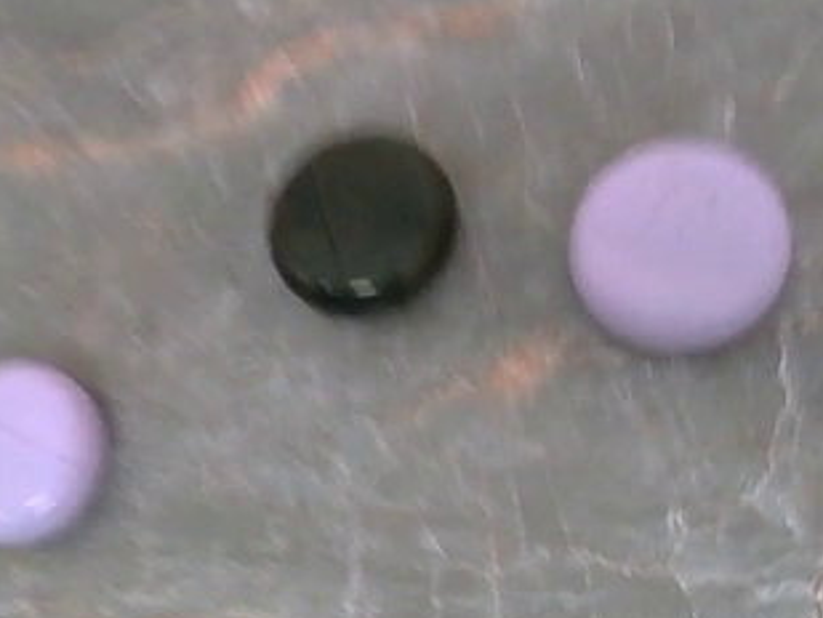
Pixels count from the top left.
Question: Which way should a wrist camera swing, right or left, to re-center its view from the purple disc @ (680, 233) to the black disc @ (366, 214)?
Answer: left

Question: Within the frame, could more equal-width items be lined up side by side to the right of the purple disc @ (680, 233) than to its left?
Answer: no

